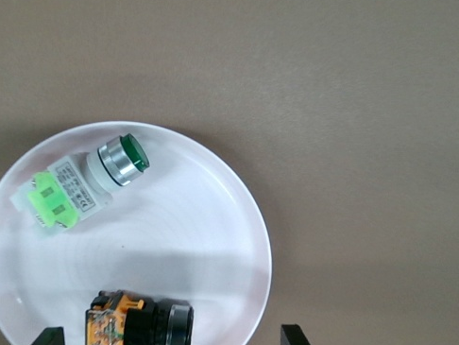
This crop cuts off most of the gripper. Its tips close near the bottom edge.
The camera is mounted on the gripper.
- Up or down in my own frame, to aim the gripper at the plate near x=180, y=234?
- Up.
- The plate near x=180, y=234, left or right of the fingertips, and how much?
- 0.1 centimeters right.
